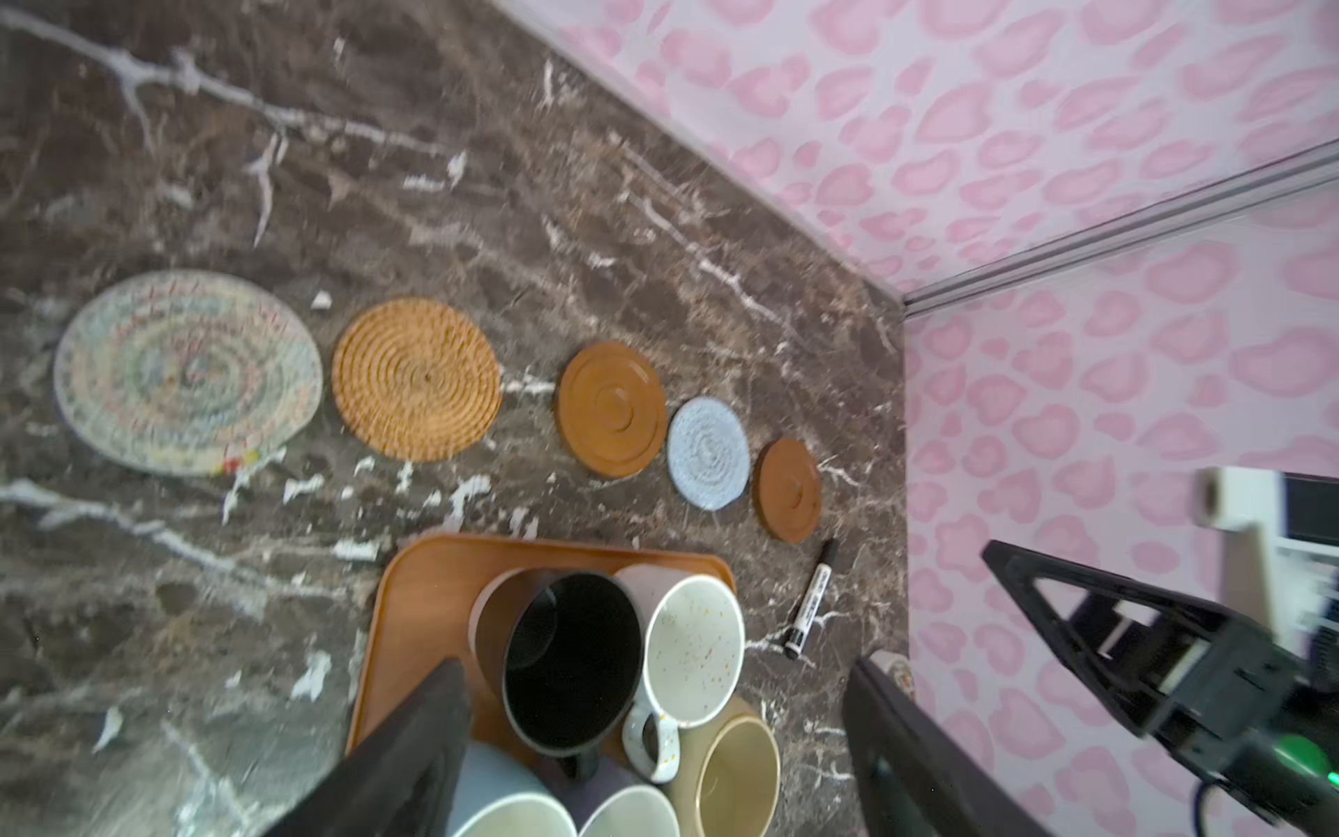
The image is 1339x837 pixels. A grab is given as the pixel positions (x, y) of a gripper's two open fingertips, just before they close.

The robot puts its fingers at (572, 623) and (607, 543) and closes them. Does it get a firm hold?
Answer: Yes

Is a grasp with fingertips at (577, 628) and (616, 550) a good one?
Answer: Yes

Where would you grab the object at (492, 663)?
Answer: [[470, 596], [530, 625]]

